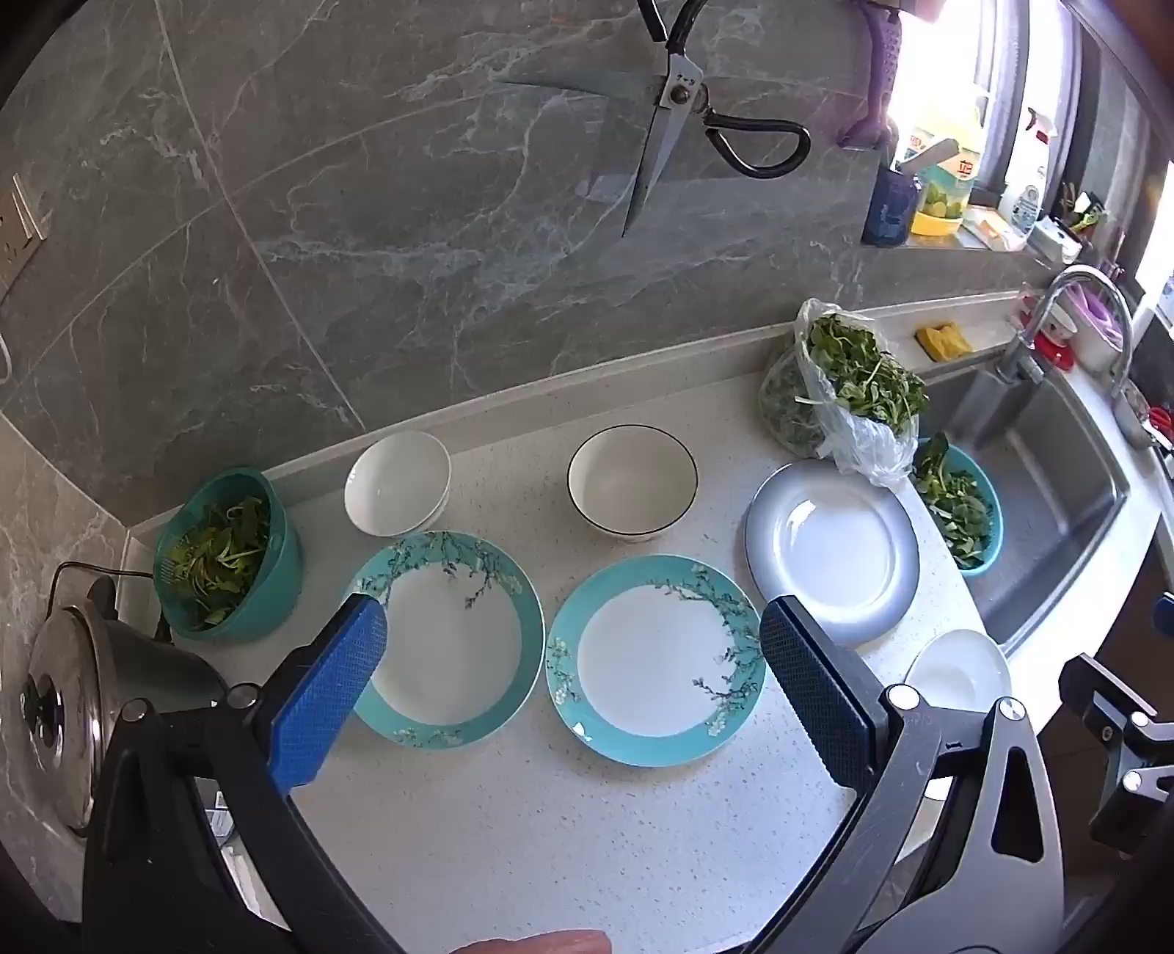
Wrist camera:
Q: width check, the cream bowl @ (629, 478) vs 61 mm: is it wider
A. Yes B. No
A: A
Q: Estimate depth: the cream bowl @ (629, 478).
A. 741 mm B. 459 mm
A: B
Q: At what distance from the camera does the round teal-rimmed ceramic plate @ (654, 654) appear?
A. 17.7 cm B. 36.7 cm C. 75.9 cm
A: B
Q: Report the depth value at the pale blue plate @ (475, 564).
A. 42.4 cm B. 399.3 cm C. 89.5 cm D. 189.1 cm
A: A
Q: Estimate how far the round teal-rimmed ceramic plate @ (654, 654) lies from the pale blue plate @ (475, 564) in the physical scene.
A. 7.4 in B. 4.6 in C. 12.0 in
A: A
